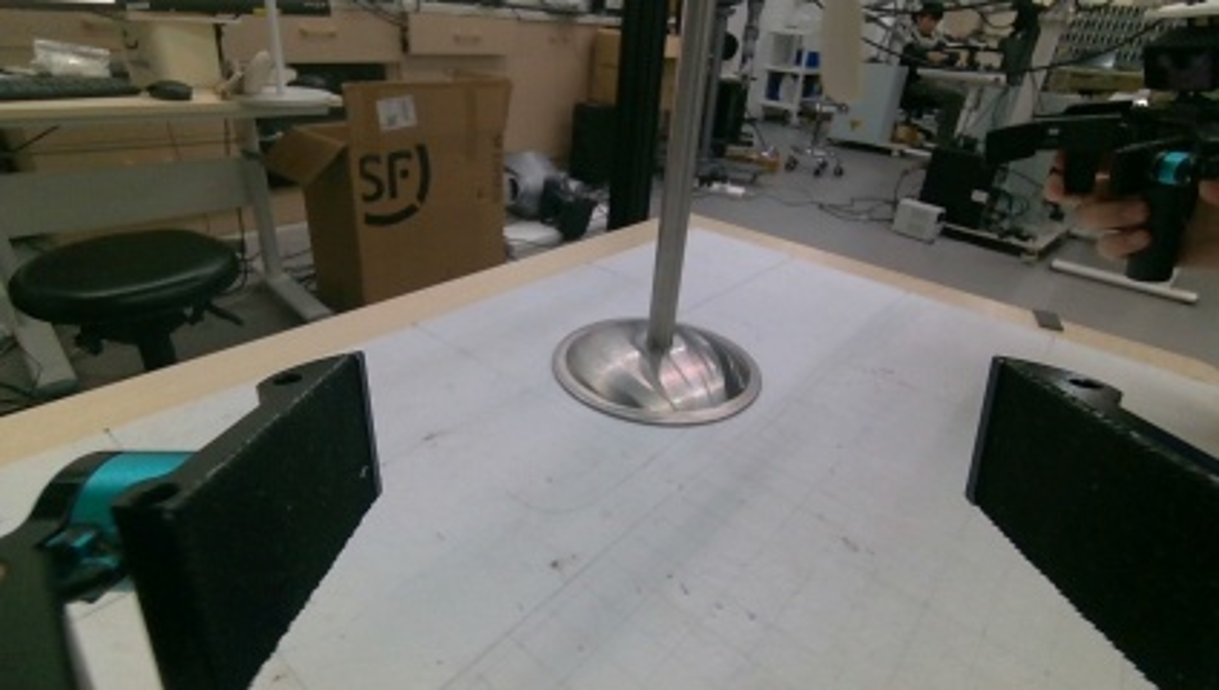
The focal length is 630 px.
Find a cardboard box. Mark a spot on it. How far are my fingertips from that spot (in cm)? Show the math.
Where the fingertips would meet: at (662, 386), depth ~ 11.4 cm
Cardboard box: at (395, 168), depth ~ 165.3 cm
Forward = object depth - fingertip depth = 165.3 - 11.4 = 153.9 cm
Right of the fingertips ~ -57.9 cm
Down from the fingertips ~ -47.8 cm
Distance = sqrt(forward**2 + right**2 + down**2) = sqrt(153.9**2 + (-57.9)**2 + (-47.8)**2) = 171.2 cm
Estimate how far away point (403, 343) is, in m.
0.468
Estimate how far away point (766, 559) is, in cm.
30.4
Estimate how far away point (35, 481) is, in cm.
31.1
